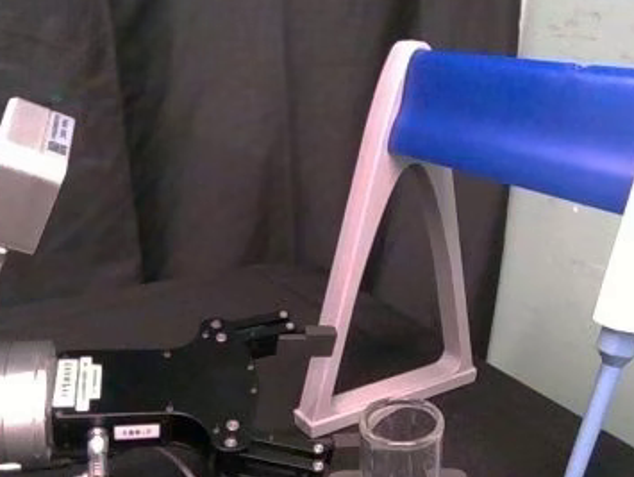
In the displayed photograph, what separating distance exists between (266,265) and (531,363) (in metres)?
0.436

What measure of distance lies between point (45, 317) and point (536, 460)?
0.500 metres

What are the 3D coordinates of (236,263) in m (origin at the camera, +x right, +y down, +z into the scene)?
(-0.098, 0.031, 0.871)

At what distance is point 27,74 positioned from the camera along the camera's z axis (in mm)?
678

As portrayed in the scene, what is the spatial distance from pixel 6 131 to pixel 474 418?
1.367 ft

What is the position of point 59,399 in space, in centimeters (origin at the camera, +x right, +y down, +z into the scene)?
(-12.0, 7.6, 33.1)

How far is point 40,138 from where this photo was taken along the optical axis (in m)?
0.253

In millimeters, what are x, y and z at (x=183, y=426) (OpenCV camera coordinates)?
(-65, 92, 344)

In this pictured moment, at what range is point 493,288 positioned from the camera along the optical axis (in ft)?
3.429

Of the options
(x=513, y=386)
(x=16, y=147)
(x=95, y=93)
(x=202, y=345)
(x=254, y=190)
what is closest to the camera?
(x=16, y=147)

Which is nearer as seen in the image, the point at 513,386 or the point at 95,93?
the point at 513,386

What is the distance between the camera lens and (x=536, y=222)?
96.0cm

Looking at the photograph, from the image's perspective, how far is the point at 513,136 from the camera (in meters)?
0.393

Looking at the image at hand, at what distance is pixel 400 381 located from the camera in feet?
1.895

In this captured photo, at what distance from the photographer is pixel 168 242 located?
2.711 feet

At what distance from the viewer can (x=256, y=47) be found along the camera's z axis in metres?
0.787

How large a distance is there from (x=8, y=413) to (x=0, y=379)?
1.6cm

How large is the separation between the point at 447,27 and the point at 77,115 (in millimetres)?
445

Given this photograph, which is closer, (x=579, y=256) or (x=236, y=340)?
(x=236, y=340)

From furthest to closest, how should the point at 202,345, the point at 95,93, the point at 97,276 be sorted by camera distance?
the point at 97,276
the point at 95,93
the point at 202,345

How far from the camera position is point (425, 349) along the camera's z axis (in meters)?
0.655

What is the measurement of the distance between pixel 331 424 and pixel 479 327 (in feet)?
1.935

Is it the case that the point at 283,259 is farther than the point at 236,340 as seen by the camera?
Yes
